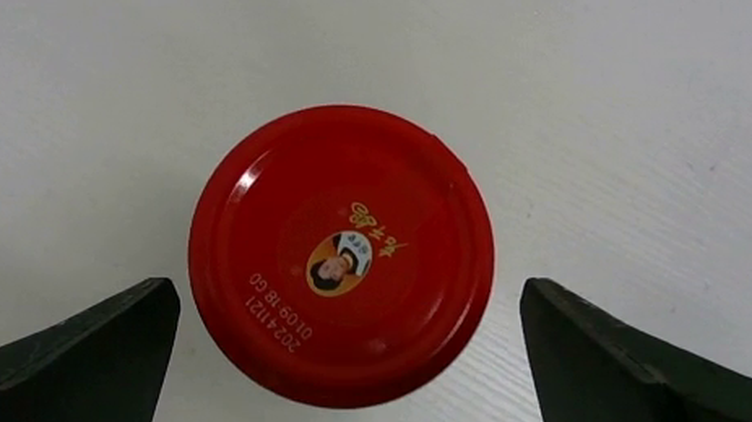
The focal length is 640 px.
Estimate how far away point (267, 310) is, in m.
0.131
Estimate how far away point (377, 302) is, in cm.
13.4
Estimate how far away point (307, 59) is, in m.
0.286
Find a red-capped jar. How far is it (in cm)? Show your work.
Pixel: (340, 254)
Endpoints: (189, 256), (492, 256)
Size in pixels = 492 − 189 = 303 px
Actual size ≈ 6.5 cm
Depth = focal length × actual size ÷ size in pixels = 640 × 6.5 ÷ 303 = 13.7 cm
